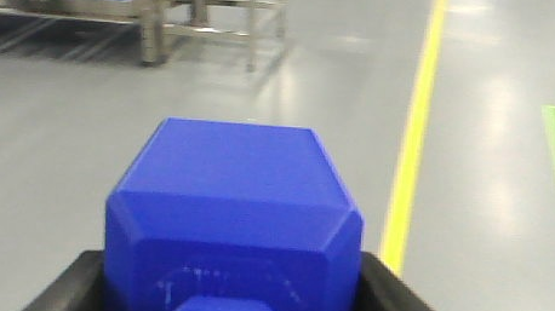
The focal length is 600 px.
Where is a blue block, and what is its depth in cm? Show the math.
Location: (234, 222)
Opposite edges: (105, 273), (354, 291)
Apparent span = √((354 − 105)² + (291 − 273)²) = 250 px
True span ≈ 4.4 cm
Distance = focal length × true span ÷ apparent span = 600 × 4.4 ÷ 250 = 10.6 cm
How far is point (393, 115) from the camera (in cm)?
249.6
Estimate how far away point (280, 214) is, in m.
0.107
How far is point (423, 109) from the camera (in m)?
2.537
